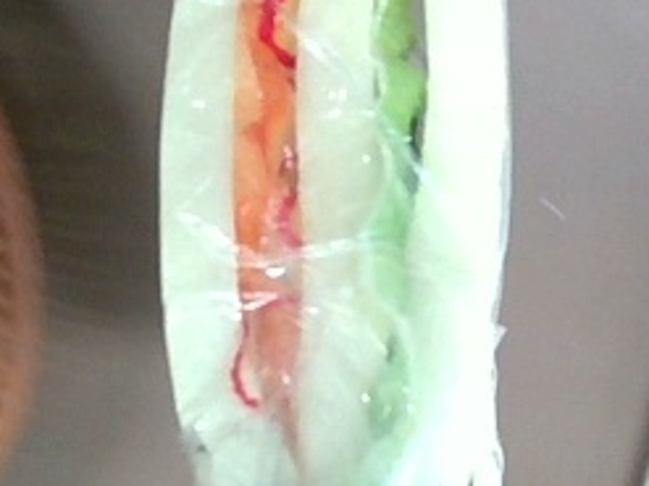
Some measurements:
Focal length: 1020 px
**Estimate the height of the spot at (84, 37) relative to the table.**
Approximately 0.000 metres.

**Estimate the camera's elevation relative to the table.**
Approximately 0.372 metres.

